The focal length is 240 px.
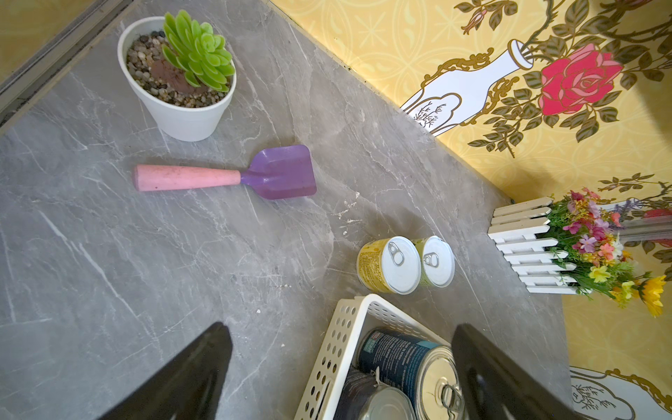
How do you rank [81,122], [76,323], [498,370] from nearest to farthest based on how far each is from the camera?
[498,370], [76,323], [81,122]

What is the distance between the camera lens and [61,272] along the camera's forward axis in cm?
21.1

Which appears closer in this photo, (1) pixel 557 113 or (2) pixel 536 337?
(1) pixel 557 113

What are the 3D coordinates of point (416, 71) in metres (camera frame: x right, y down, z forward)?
(0.155, -0.243, 0.460)

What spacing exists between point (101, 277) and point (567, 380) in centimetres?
97.4

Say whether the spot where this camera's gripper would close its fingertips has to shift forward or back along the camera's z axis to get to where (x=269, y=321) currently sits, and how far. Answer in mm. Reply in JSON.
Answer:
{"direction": "forward", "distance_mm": 192}

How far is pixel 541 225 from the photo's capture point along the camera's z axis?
0.48 m

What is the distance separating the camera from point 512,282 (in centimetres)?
57.9

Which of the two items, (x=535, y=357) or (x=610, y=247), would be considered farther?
(x=535, y=357)

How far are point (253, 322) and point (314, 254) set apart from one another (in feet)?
0.36

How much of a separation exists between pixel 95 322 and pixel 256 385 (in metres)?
0.17

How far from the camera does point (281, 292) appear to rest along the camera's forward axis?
0.995 feet

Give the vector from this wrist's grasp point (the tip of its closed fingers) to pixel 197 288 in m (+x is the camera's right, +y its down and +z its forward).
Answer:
(-0.155, 0.037, 0.163)

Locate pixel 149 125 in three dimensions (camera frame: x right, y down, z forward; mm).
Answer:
(-218, -85, 271)

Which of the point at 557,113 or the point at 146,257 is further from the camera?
the point at 557,113

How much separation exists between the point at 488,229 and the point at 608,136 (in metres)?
0.28

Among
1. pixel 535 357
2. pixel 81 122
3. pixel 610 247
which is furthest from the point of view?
pixel 535 357

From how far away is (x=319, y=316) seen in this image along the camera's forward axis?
1.050ft

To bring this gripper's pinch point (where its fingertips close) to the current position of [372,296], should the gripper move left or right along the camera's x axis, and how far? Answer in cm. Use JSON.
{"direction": "right", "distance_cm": 4.1}

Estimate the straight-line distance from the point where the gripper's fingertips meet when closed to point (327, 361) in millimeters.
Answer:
224

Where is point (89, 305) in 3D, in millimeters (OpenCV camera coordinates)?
(-229, 88, 215)

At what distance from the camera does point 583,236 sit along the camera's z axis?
17.69 inches

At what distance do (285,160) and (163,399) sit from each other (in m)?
0.29

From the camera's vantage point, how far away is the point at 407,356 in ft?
0.88

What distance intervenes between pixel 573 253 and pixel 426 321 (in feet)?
1.13

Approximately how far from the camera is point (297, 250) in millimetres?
326

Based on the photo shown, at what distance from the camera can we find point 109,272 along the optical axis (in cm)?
22.7
